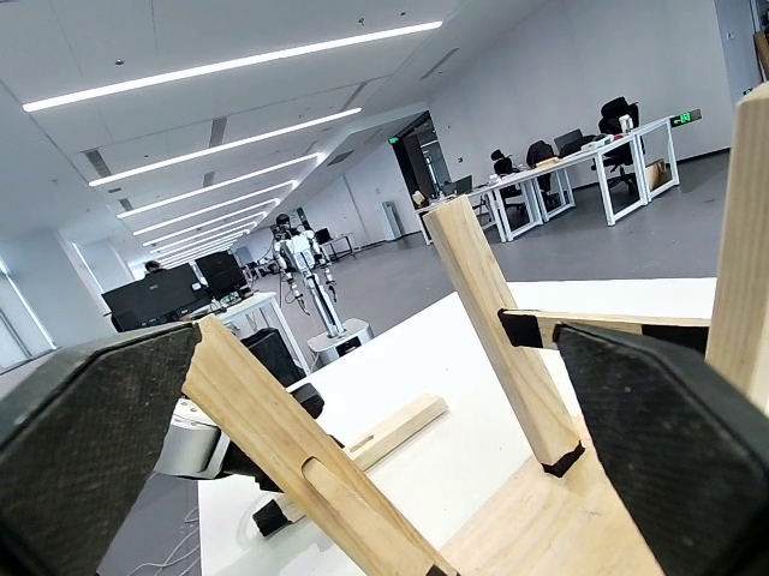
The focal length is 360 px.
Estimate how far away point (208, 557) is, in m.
0.38
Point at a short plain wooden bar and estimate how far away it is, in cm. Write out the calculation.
Location: (471, 264)
Edges: (443, 205), (562, 457)
Span in the image = sqrt((562 - 443)^2 + (457 - 205)^2) = 279 px
Real span: about 21.2 cm
Depth = focal length * real span / span in the image = 360 * 21.2 / 279 = 27.4 cm
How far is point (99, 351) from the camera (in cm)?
6.5
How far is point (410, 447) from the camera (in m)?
0.41
